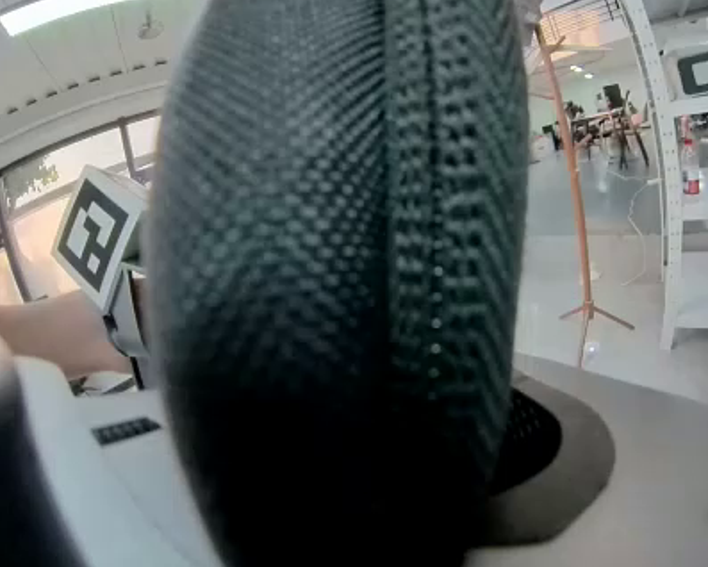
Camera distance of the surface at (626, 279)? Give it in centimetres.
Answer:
Around 113.3 centimetres
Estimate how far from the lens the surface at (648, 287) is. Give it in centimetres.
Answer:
Around 98.2 centimetres
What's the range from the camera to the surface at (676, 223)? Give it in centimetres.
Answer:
Around 48.5 centimetres
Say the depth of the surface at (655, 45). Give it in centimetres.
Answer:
Around 25.3 centimetres
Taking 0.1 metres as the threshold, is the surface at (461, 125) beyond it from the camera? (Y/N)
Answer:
N
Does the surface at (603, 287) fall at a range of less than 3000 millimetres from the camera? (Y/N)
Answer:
Y
